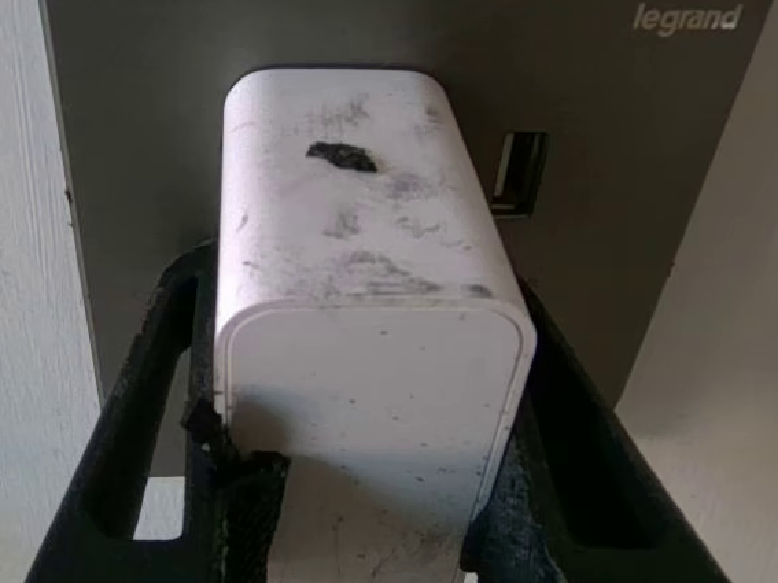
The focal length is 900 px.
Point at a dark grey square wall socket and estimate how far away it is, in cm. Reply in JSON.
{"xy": [581, 44], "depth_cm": 11.1}
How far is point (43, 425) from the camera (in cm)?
16.2
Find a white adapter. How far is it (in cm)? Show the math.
Position in the image: (373, 346)
Endpoints: (214, 353), (531, 353)
Apparent span = 531 − 214 = 317 px
Actual span ≈ 3.1 cm
Depth = focal length × actual span / apparent span = 900 × 3.1 / 317 = 8.8 cm
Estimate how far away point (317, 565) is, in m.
0.108
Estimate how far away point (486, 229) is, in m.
0.093
